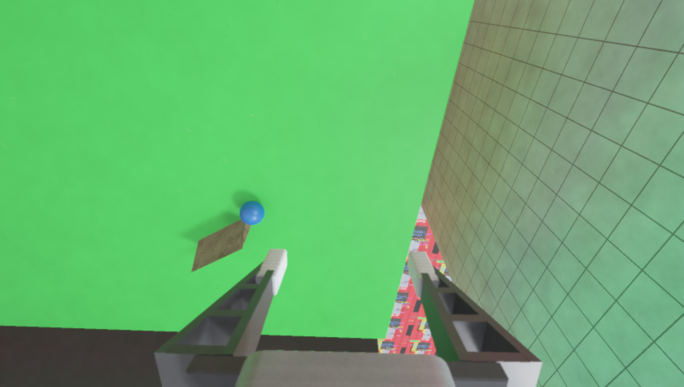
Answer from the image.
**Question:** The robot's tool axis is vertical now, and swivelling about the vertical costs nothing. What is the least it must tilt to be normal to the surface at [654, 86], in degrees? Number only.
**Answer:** 90

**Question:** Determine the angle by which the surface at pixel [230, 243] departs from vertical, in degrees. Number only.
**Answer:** 15

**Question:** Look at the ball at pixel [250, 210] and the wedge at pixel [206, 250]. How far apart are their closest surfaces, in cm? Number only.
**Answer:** 1.2

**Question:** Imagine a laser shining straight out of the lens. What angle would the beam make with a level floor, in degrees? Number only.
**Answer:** 58

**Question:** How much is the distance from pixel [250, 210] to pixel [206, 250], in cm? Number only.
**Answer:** 12.2

